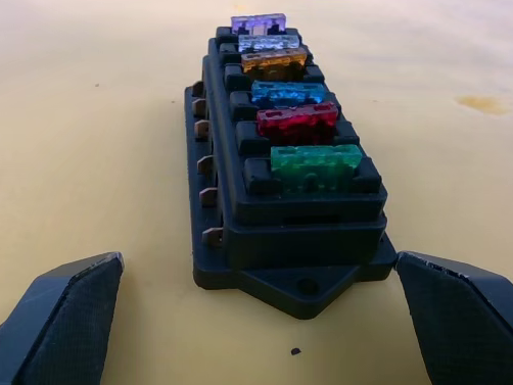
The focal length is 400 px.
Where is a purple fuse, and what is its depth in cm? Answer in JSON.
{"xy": [247, 25], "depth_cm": 14.5}
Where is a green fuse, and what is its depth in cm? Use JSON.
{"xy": [307, 167], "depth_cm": 9.3}
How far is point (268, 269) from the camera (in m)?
0.100
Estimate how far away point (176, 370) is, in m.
0.093
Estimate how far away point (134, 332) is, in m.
0.099
